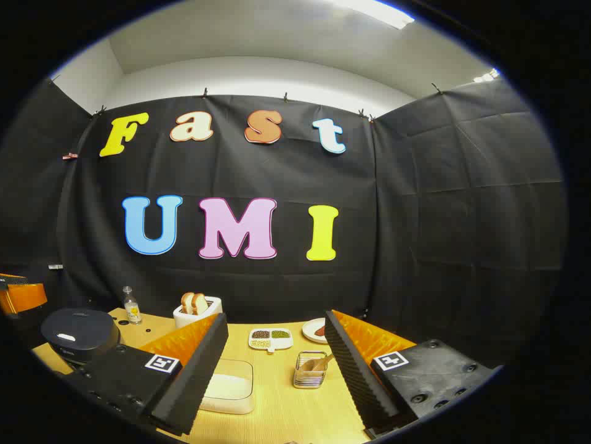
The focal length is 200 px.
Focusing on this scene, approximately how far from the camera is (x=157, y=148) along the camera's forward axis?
2.466 feet

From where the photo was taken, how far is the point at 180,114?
0.802m

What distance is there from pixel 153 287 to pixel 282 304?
638 millimetres

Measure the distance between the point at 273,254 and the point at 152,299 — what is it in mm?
652

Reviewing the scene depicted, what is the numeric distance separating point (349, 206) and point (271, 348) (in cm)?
89.3

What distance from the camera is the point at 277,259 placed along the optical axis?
910 millimetres

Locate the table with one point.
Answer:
[274,407]

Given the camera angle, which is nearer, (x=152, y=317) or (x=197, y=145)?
(x=152, y=317)

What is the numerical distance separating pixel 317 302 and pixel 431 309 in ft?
2.003

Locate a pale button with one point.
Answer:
(66,337)

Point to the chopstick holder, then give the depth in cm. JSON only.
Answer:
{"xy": [309, 370], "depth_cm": 34.6}

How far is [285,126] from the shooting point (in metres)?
1.036

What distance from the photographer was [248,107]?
3.153 feet

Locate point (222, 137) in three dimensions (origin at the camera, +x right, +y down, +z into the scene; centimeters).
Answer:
(-36.0, -49.5, 87.4)

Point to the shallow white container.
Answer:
(229,387)

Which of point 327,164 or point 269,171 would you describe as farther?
point 327,164

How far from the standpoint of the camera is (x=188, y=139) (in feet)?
2.668

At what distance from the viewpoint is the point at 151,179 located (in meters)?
0.737

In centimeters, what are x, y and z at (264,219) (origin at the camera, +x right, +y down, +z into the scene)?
(-14.4, -1.5, 91.3)

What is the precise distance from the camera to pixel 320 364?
343 millimetres

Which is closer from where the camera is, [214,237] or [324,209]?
[214,237]
